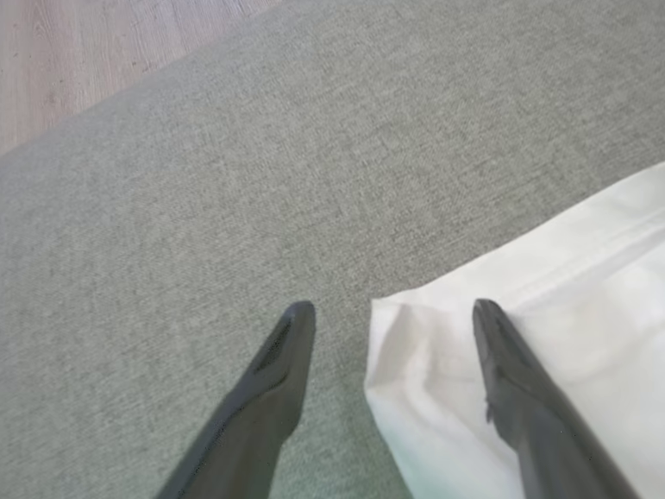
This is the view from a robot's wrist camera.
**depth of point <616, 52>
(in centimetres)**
12.2 cm

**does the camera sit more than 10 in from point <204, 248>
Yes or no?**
no

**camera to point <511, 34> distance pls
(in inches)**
5.5 in

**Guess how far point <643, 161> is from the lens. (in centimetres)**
10.5 cm

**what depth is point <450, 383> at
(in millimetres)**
95 mm

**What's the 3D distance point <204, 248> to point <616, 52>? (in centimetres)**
14.3 cm

